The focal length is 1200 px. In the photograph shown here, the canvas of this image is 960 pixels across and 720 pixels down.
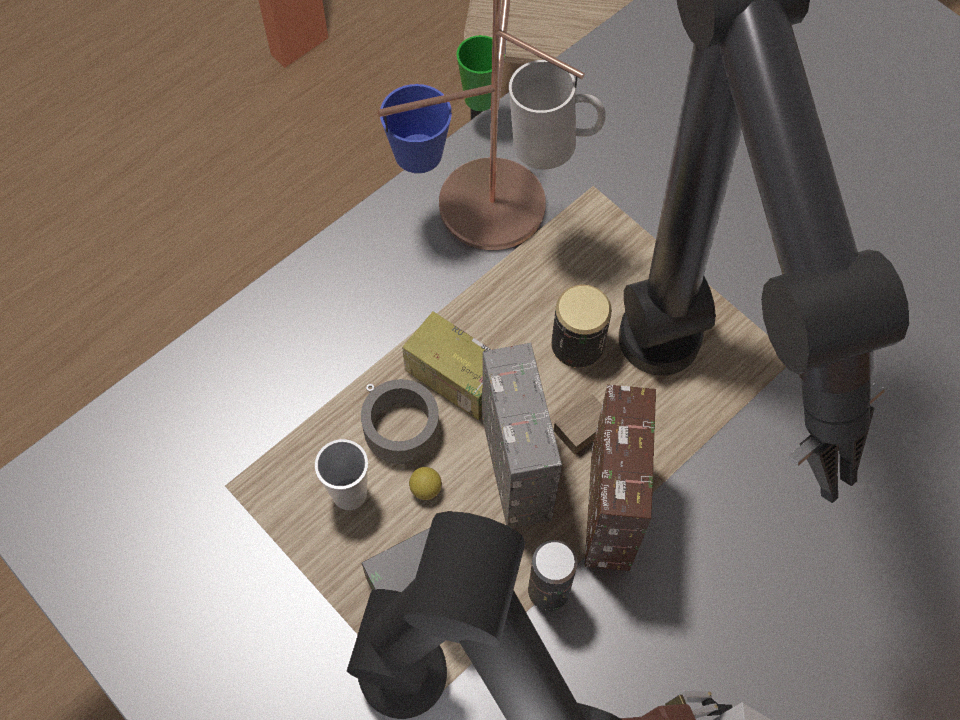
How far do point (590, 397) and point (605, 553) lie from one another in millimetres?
229

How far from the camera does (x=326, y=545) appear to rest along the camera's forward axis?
1547 millimetres

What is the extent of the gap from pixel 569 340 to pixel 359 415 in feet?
0.991

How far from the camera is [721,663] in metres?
1.485

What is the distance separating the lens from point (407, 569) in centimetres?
145.9

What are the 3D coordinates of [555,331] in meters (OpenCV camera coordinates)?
(0.102, -0.038, 1.611)

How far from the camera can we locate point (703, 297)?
1.555 m

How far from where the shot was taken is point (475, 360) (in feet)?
5.189

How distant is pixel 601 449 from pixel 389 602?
312mm

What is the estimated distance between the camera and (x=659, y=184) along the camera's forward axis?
179.5cm

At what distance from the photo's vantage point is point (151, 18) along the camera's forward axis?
2.901 metres

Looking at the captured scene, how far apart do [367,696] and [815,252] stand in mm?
763

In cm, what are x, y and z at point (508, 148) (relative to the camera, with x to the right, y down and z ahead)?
(4.3, -32.2, 182.2)

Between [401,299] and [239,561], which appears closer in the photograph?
[239,561]

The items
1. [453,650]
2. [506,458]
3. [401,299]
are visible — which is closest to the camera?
[506,458]

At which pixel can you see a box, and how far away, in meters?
(621,477), 1.365 meters

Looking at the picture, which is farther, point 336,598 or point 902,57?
point 902,57

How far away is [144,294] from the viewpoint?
101.08 inches
